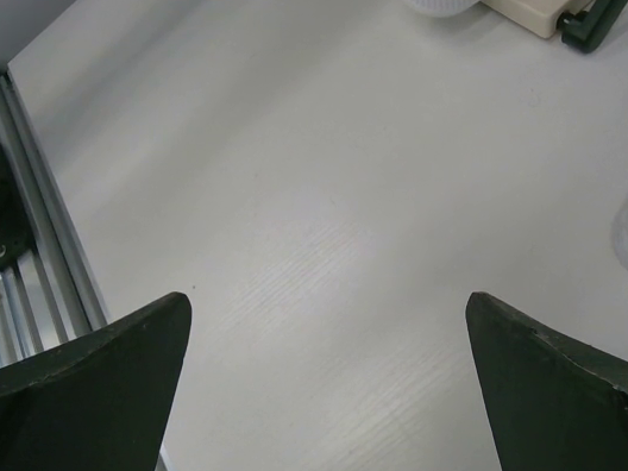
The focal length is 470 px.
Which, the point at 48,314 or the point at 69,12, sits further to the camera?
the point at 69,12

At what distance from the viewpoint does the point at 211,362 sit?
394mm

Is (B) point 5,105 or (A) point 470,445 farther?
(B) point 5,105

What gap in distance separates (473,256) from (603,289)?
8.7 cm

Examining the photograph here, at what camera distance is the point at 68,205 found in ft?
1.774

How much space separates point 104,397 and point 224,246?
33.8 cm

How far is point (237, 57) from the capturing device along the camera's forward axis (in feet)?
1.695

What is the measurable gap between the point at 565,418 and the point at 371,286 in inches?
10.84

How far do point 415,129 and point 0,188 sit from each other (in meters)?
0.490

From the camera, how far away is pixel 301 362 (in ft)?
1.185

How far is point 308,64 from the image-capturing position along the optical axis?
471 mm

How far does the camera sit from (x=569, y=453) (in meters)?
0.083

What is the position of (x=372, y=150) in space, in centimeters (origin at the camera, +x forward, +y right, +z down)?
(40.4, 5.1, -7.4)

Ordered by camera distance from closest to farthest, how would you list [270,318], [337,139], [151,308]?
[151,308], [270,318], [337,139]

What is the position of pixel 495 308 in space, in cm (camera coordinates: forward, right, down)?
(12.6, 5.0, 2.0)

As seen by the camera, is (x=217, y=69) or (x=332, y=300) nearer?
(x=332, y=300)

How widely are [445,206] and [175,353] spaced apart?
27.0 cm

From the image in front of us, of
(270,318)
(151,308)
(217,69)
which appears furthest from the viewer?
(217,69)

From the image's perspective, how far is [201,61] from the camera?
0.539m

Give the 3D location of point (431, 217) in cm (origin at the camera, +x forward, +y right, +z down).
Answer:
(36.1, 9.2, -1.4)

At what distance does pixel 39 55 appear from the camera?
68.8 centimetres

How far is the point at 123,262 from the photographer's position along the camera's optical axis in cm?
47.4

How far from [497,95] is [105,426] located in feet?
1.220
